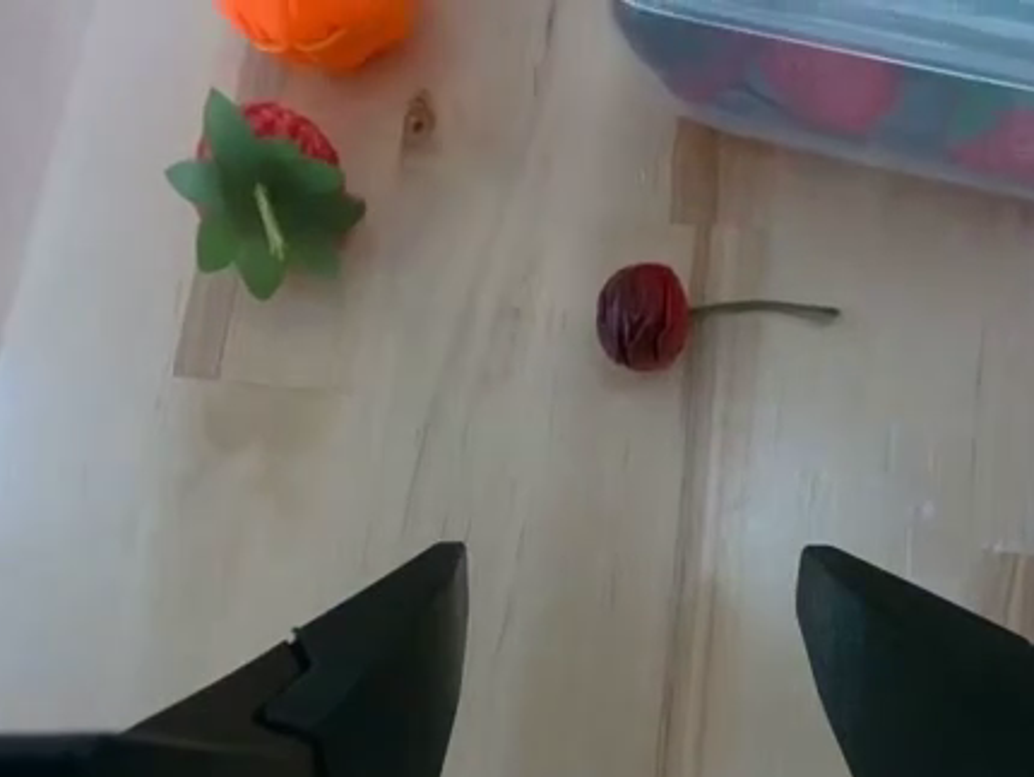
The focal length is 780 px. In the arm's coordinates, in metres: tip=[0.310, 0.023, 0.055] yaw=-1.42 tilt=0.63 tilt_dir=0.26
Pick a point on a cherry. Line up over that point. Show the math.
Cherry: pixel (643, 316)
Where the gripper would land: (635, 602)
Offset right in the image ≈ 0.002 m
Offset up in the image ≈ 0.055 m
Image right, in the arm's axes = (cos(yaw), sin(yaw)) = (cos(-1.42), sin(-1.42)) = (0.150, -0.989)
Image up, in the arm's axes = (-sin(yaw), cos(yaw)) = (0.989, 0.150)
Move = offset right × image right + offset up × image up = 0.002 × (0.150, -0.989) + 0.055 × (0.989, 0.150) = (0.055, 0.006) m
Target = tip + move = (0.310, 0.023) + (0.055, 0.006) = (0.365, 0.029) m
Distance to move = √(0.055² + 0.006²) = 0.055 m
Already lined up (within 0.02 m)? 0.055 ≥ 0.02, so no
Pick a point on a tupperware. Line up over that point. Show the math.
Tupperware: pixel (991, 99)
Where the gripper would land: (635, 602)
Offset right in the image ≈ 0.060 m
Offset up in the image ≈ 0.077 m
Image right, in the arm's axes = (cos(yaw), sin(yaw)) = (cos(-1.42), sin(-1.42)) = (0.150, -0.989)
Image up, in the arm's axes = (-sin(yaw), cos(yaw)) = (0.989, 0.150)
Move = offset right × image right + offset up × image up = 0.060 × (0.150, -0.989) + 0.077 × (0.989, 0.150) = (0.085, -0.048) m
Target = tip + move = (0.310, 0.023) + (0.085, -0.048) = (0.395, -0.025) m
Distance to move = √(0.085² + (-0.048)²) = 0.098 m
Already lined up (within 0.02 m)? 0.098 ≥ 0.02, so no
